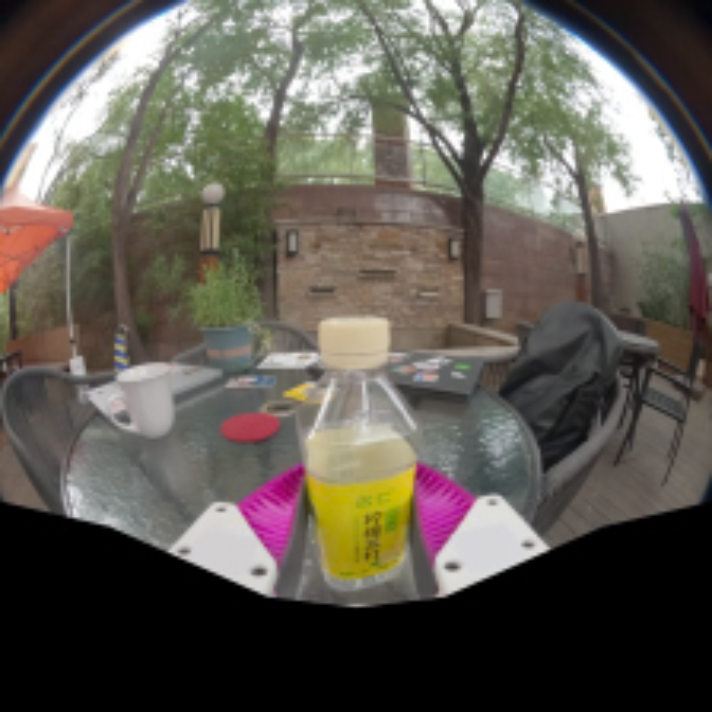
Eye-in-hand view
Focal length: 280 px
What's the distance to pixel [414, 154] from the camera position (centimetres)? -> Looks like 329.6 centimetres.
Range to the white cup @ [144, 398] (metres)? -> It's about 0.279 metres away.
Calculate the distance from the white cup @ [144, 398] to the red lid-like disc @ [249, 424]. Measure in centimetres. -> ~15.9 centimetres
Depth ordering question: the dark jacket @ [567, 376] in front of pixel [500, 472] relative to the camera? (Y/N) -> N
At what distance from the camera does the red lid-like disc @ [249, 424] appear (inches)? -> Close to 14.5 inches.
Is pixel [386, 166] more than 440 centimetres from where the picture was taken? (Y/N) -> N
